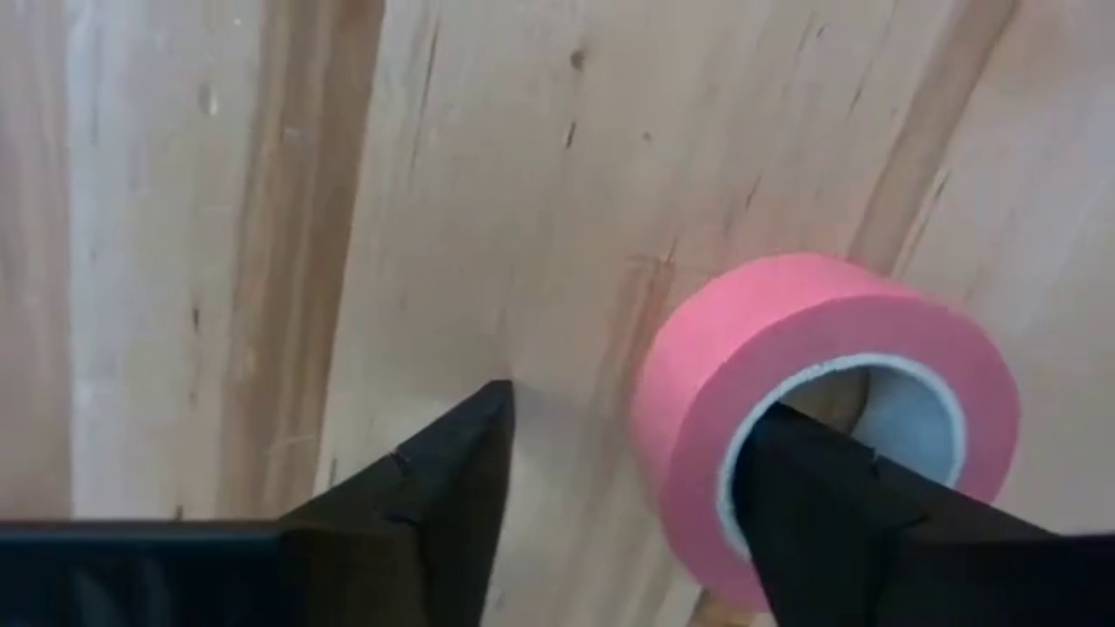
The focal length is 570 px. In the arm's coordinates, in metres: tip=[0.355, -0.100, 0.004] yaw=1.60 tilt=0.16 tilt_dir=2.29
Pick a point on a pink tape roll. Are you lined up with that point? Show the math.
Pink tape roll: pixel (798, 319)
Where the gripper would land: (613, 418)
Error right in the picture: about 0.020 m
Error up in the picture: about 0.025 m
Picture right, in the arm's axes = (cos(yaw), sin(yaw)) = (cos(1.60), sin(1.60)) = (-0.029, 1.000)
Picture up, in the arm's axes = (-sin(yaw), cos(yaw)) = (-1.000, -0.029)
Move = error right * picture right + error up * picture up = 0.020 * (-0.029, 1.000) + 0.025 * (-1.000, -0.029) = (-0.026, 0.019) m
New position = tip + move = (0.355, -0.100) + (-0.026, 0.019) = (0.329, -0.081) m
Distance to move = sqrt((-0.026)^2 + 0.019^2) = 0.032 m
Lined up (within 0.02 m)? 0.032 >= 0.02, so no
